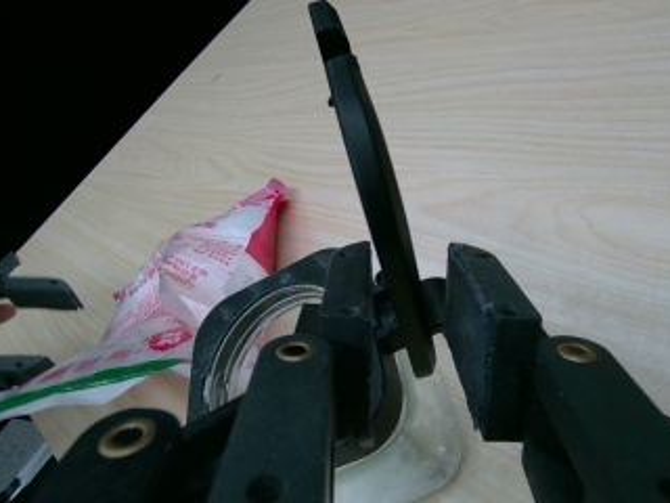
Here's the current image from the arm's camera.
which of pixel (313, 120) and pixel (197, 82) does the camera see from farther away Pixel (197, 82).
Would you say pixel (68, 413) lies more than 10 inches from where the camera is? Yes.
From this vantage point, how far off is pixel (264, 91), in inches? Around 18.8 inches.
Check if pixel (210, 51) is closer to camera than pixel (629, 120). No.
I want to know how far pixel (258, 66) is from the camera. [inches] Around 20.7 inches.
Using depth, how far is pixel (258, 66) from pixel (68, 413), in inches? Around 15.4 inches.
